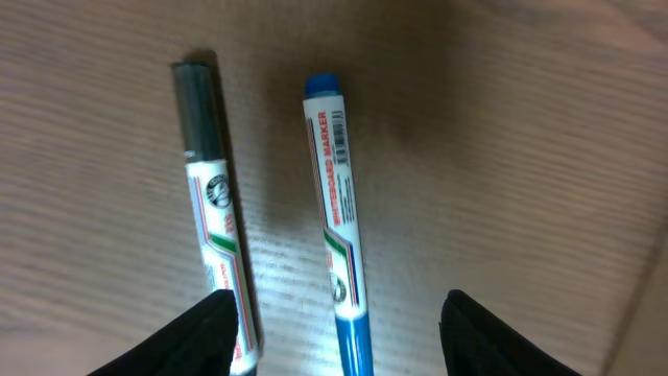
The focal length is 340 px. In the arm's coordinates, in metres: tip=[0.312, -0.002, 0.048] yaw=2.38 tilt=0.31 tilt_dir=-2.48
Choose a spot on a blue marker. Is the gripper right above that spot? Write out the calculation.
Blue marker: at (336, 209)
Going straight down, the gripper lands at: (329, 254)
Offset right in the image ≈ 0.003 m
Offset up in the image ≈ 0.019 m
Image right, in the arm's axes = (cos(yaw), sin(yaw)) = (cos(2.38), sin(2.38)) = (-0.724, 0.690)
Image up, in the arm's axes = (-sin(yaw), cos(yaw)) = (-0.690, -0.724)
Move = offset right × image right + offset up × image up = 0.003 × (-0.724, 0.690) + 0.019 × (-0.690, -0.724) = (-0.015, -0.012) m
Target = tip + move = (0.312, -0.002) + (-0.015, -0.012) = (0.297, -0.014) m
Length of the move = √((-0.015)² + (-0.012)²) = 0.019 m
Lined up (within 0.02 m)? 0.019 < 0.02, so yes
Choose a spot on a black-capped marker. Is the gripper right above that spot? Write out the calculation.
Black-capped marker: at (213, 218)
Going straight down, the gripper lands at: (329, 254)
Offset right in the image ≈ -0.046 m
Offset up in the image ≈ 0.015 m
Image right, in the arm's axes = (cos(yaw), sin(yaw)) = (cos(2.38), sin(2.38)) = (-0.724, 0.690)
Image up, in the arm's axes = (-sin(yaw), cos(yaw)) = (-0.690, -0.724)
Move = offset right × image right + offset up × image up = -0.046 × (-0.724, 0.690) + 0.015 × (-0.690, -0.724) = (0.023, -0.043) m
Target = tip + move = (0.312, -0.002) + (0.023, -0.043) = (0.335, -0.045) m
Length of the move = √(0.023² + (-0.043)²) = 0.049 m
Lined up (within 0.02 m)? 0.049 ≥ 0.02, so no
